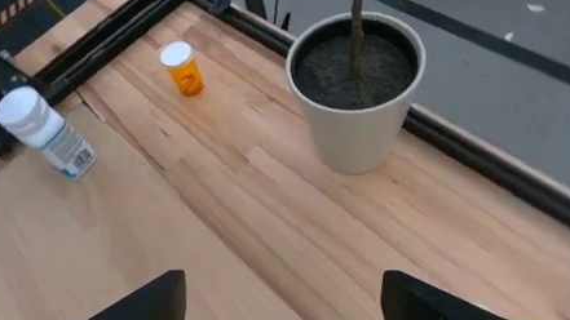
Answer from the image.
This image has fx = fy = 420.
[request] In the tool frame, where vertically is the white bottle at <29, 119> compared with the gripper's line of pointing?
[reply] Up by 0.009m.
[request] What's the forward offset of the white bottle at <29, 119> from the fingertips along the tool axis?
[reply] 0.251m.
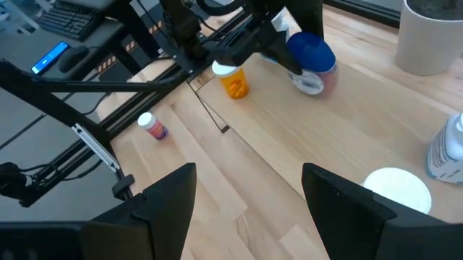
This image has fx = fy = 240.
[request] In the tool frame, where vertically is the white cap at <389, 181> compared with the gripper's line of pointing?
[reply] Down by 0.045m.
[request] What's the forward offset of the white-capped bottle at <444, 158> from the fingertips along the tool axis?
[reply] 0.103m.
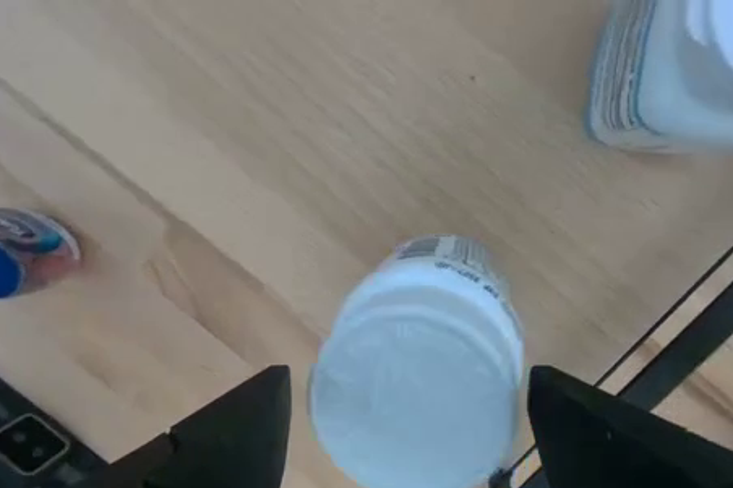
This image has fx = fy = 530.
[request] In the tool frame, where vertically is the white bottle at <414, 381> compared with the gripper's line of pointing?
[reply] Up by 0.005m.
